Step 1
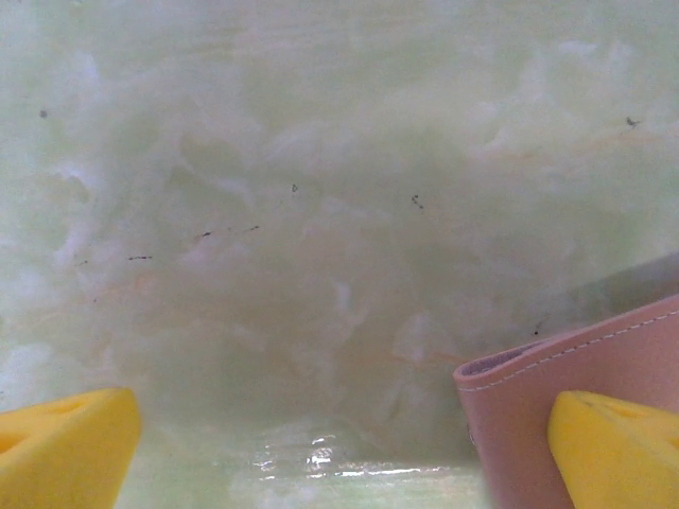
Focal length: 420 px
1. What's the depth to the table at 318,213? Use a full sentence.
In this image, the depth of the table at 318,213 is roughly 3.9in.
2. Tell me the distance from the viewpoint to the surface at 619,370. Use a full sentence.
The surface at 619,370 lies at roughly 3.6in from the camera.
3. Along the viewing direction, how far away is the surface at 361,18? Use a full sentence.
The surface at 361,18 is at a depth of 3.8in.
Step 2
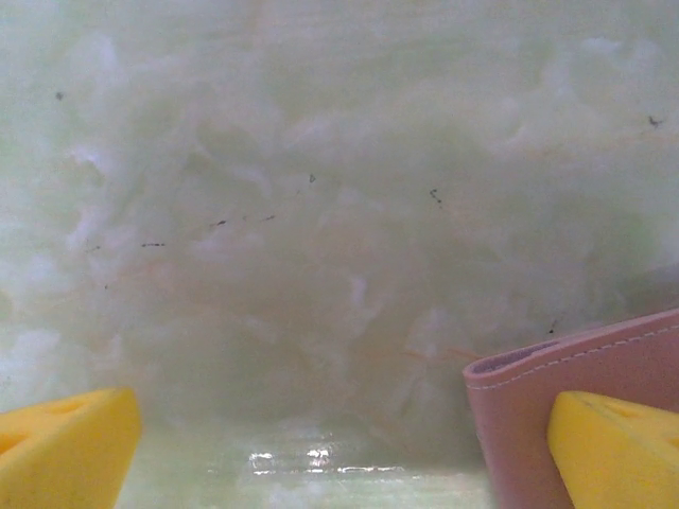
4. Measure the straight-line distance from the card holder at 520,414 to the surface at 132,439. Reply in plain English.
Straight-line distance, the card holder at 520,414 to the surface at 132,439: 3.4in.
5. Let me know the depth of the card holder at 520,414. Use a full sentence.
The distance from the camera to the card holder at 520,414 is 3.6in.
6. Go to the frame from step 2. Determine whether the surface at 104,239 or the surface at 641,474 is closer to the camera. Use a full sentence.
Between the surface at 104,239 and the surface at 641,474, the one closer to the camera is the surface at 641,474.
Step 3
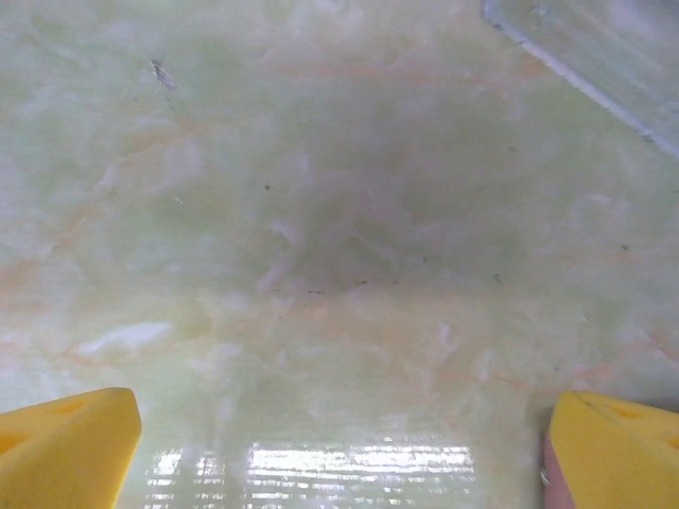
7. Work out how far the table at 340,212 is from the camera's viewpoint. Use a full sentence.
The distance from the camera to the table at 340,212 comes out to 5.8in.
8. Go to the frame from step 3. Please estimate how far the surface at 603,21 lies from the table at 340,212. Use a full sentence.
The surface at 603,21 and the table at 340,212 are 4.8in apart.
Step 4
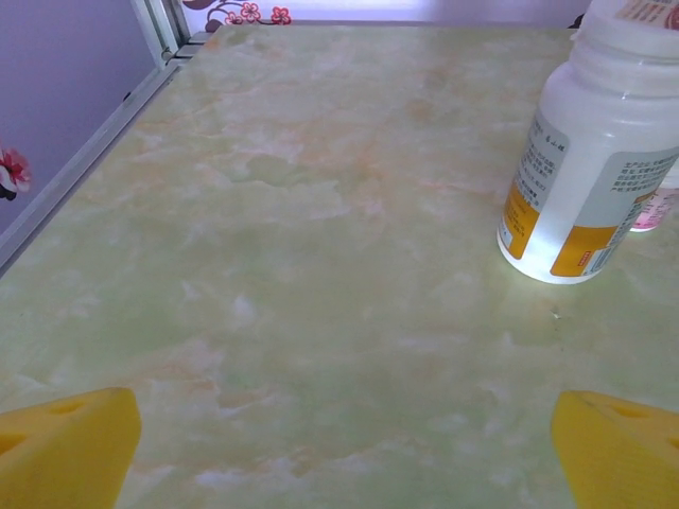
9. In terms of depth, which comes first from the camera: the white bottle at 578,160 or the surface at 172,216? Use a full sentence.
Between the surface at 172,216 and the white bottle at 578,160, the nearer to the camera turns out to be the white bottle at 578,160.
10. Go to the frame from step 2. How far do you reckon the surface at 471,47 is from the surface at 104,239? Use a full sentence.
The estimated distance from the surface at 104,239 to the surface at 471,47 is 3.8in.
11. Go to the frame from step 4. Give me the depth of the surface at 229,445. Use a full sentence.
In camera coordinates, the surface at 229,445 has a depth of 6.0in.
